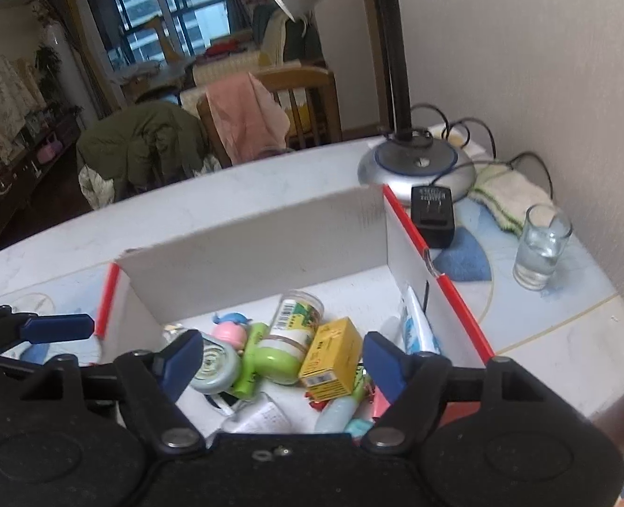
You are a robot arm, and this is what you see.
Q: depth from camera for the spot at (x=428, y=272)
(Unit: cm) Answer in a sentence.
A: The spot at (x=428, y=272) appears at a camera distance of 25.5 centimeters.
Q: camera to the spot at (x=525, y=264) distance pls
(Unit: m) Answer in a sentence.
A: The spot at (x=525, y=264) has a depth from the camera of 0.322 meters.
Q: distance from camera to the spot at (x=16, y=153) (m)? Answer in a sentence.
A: Looking through the camera, the spot at (x=16, y=153) is about 2.608 meters away.
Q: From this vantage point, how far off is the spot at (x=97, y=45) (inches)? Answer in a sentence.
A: The estimated depth of the spot at (x=97, y=45) from the camera is 138.9 inches.
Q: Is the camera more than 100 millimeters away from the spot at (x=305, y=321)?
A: yes
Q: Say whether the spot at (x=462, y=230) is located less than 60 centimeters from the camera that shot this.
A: yes
